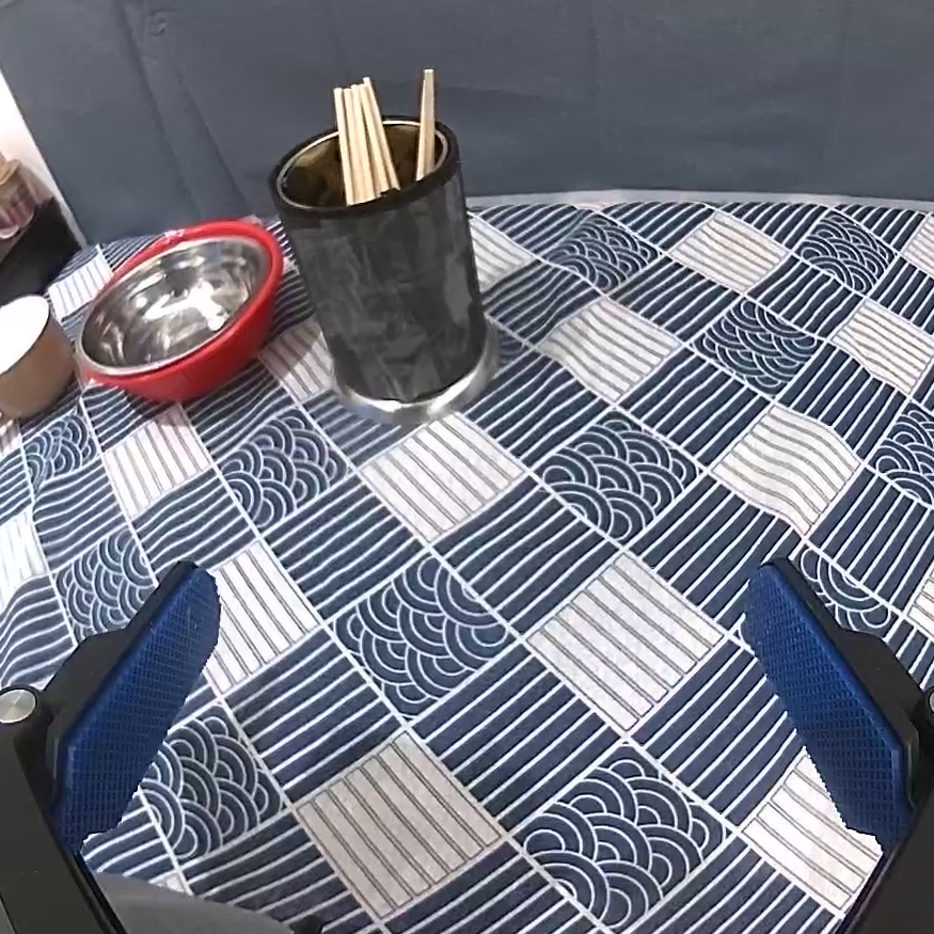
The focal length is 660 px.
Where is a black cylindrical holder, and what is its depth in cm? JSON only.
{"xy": [389, 268], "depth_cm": 33.9}
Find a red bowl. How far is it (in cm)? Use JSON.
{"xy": [210, 364], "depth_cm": 42.3}
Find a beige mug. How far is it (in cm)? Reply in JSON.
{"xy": [15, 360], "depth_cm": 43.0}
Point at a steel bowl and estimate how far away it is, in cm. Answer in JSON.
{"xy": [181, 297], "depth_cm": 50.8}
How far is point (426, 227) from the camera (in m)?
0.34
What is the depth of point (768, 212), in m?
0.51
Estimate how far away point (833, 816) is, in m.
0.23
